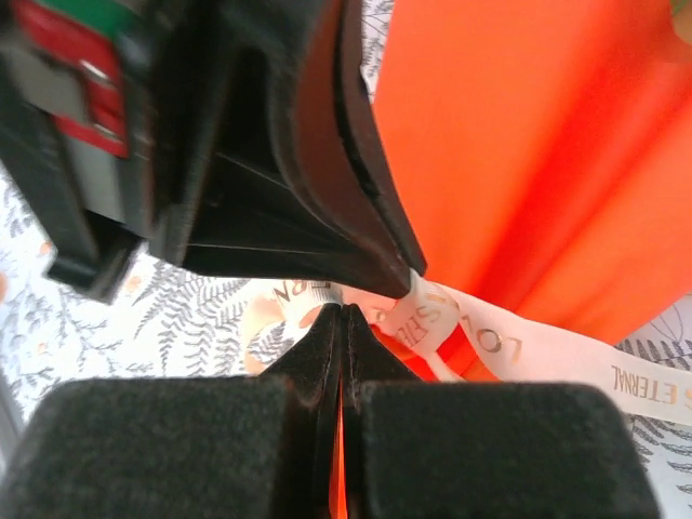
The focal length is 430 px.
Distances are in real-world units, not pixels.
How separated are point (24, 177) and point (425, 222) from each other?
0.17 metres

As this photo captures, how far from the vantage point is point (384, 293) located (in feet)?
0.48

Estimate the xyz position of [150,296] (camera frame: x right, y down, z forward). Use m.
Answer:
(-0.151, 0.030, 0.324)

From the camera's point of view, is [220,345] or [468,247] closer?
[468,247]

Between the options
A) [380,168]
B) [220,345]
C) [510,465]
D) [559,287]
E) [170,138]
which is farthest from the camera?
[220,345]

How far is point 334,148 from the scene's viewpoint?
3.40 inches

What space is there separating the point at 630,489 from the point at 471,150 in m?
0.19

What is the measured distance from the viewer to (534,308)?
0.622 feet

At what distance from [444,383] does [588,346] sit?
6.08 inches

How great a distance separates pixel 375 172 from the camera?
0.11 m

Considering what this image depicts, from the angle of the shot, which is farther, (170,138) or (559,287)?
(559,287)

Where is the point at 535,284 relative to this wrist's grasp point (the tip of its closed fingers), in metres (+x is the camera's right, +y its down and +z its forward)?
(0.088, -0.007, 0.045)

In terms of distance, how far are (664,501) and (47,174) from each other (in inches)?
10.24

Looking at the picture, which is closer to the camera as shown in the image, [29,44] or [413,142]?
[29,44]

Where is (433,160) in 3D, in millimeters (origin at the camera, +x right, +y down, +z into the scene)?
(43, -49, 214)

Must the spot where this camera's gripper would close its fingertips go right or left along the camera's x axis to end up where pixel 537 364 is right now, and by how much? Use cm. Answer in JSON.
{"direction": "right", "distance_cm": 6.9}

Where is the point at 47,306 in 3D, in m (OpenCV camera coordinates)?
(-0.255, 0.041, 0.357)

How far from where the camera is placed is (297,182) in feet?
0.25

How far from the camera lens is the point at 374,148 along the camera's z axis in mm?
109

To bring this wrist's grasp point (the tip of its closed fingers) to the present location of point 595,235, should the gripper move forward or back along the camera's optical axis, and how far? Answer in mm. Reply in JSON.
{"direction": "forward", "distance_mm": 33}

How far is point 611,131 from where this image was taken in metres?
0.20

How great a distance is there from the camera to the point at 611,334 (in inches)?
6.99

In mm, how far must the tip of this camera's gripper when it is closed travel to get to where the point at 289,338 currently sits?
137

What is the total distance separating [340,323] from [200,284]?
21.9cm

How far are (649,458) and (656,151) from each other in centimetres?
14.2

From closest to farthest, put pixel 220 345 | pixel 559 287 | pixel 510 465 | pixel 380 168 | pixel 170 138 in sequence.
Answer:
1. pixel 510 465
2. pixel 170 138
3. pixel 380 168
4. pixel 559 287
5. pixel 220 345

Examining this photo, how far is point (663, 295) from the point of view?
0.17m
